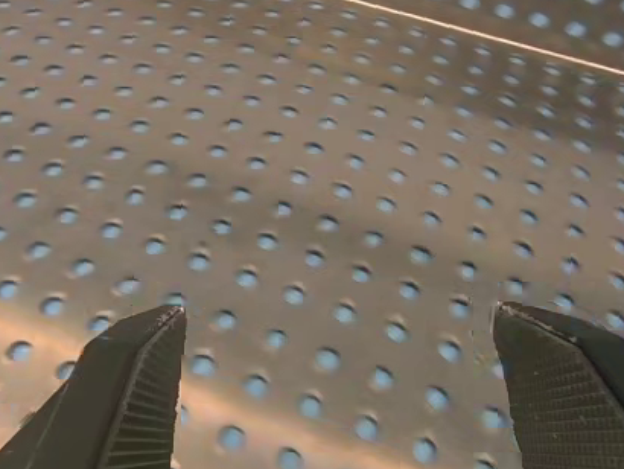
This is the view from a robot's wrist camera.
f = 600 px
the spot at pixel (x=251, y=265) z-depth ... 21.1 cm.
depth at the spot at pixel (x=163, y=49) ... 28.5 cm.
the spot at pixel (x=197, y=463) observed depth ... 16.4 cm.
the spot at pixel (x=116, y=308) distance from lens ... 19.1 cm.
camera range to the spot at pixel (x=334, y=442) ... 17.4 cm.
